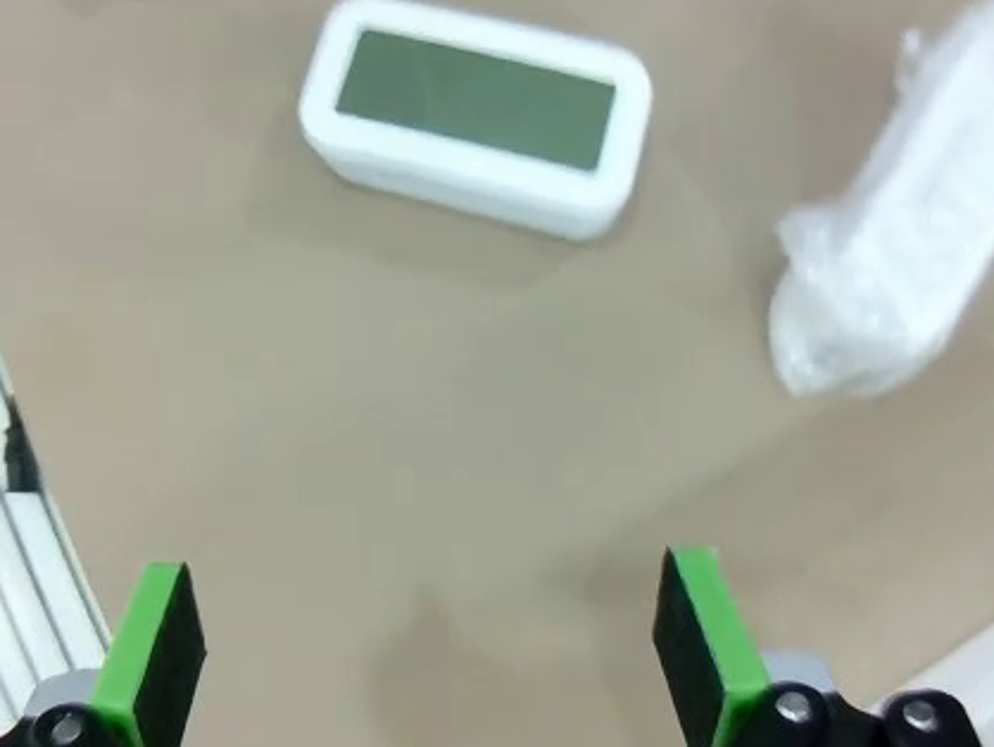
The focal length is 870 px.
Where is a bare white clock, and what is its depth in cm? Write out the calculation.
Location: (479, 113)
Opposite edges: (310, 69), (641, 154)
Size in pixels = √((641 - 310)² + (154 - 69)²) = 342 px
Physical size ≈ 13.8 cm
Depth = focal length × physical size / size in pixels = 870 × 13.8 / 342 = 35.1 cm
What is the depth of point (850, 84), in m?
0.364
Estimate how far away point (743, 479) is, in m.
0.344
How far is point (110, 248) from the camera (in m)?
0.394
